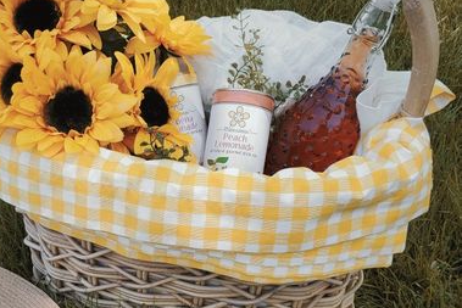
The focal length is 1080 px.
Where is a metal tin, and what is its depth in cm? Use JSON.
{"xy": [190, 112], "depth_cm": 110.8}
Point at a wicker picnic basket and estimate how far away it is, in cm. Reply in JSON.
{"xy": [195, 284], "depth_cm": 102.8}
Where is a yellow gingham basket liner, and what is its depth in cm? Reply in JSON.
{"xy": [232, 206], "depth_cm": 94.2}
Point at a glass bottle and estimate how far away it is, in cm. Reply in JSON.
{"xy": [333, 98], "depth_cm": 107.9}
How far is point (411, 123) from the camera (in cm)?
100.0
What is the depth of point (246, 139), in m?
1.047
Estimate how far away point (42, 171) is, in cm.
98.0
